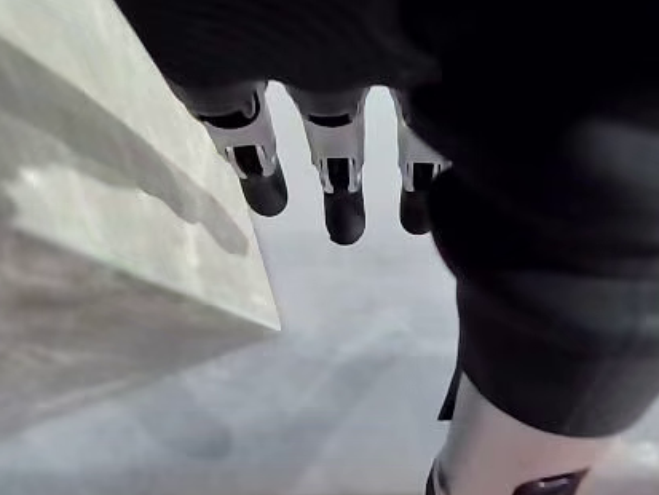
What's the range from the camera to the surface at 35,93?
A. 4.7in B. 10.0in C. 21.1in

A

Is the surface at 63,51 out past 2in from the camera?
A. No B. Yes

B

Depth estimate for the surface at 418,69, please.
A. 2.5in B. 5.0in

A

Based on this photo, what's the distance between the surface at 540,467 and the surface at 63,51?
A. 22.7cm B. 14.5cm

B

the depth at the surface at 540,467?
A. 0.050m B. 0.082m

B

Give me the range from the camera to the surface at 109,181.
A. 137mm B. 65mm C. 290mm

A

